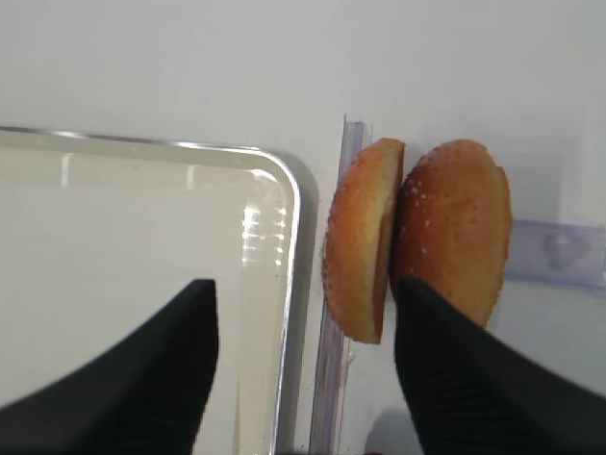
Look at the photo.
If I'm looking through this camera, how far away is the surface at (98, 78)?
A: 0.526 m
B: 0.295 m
B
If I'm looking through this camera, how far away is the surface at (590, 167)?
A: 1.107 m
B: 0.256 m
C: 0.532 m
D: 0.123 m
B
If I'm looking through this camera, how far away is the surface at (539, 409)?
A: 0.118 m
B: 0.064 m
B
